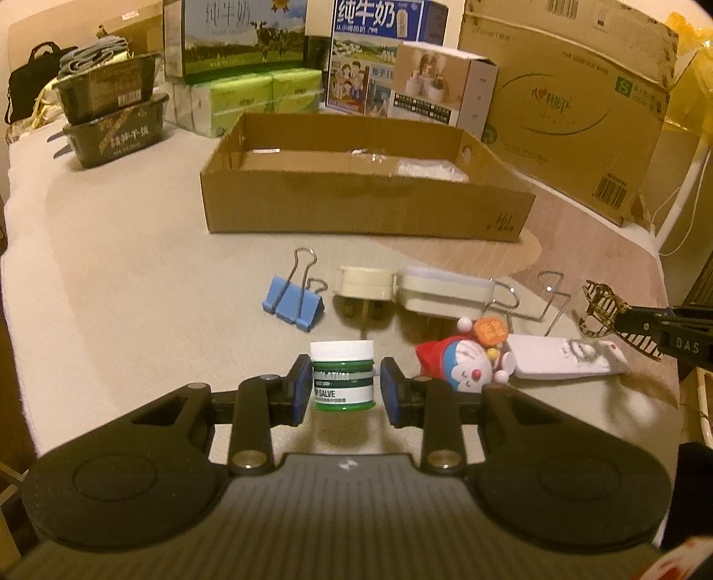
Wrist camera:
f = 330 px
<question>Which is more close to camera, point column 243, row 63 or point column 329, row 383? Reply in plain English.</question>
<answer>Point column 329, row 383 is nearer the lens.</answer>
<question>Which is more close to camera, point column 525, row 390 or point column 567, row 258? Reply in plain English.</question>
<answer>Point column 525, row 390 is nearer the lens.</answer>
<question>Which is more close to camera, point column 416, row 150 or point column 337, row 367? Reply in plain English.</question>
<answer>Point column 337, row 367 is nearer the lens.</answer>
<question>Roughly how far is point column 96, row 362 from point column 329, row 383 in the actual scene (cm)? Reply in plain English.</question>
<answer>About 17.8 cm apart.</answer>
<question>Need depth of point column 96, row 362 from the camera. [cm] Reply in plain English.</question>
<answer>Close to 18.2 cm.</answer>
